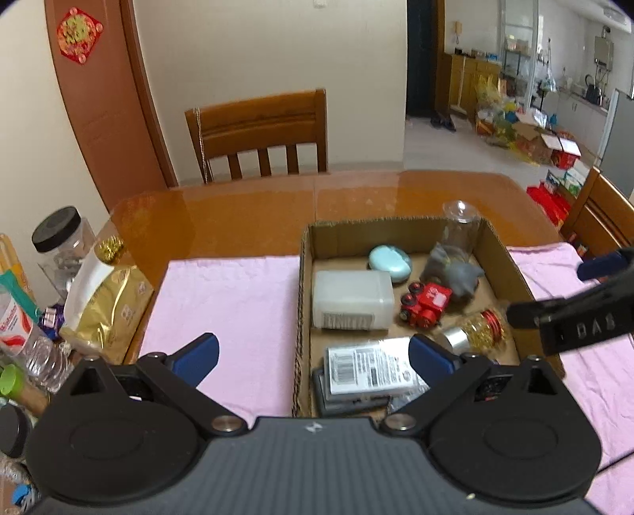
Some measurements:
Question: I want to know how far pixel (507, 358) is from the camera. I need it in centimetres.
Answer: roughly 26.8 cm

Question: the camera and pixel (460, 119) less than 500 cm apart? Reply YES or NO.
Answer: YES

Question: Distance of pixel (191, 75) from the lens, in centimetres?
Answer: roughly 155.1 cm

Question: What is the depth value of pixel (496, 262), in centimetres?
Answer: roughly 32.7 cm

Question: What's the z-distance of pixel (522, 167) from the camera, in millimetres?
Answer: roughly 2215 mm

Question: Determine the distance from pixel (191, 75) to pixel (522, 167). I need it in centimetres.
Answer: roughly 292.6 cm

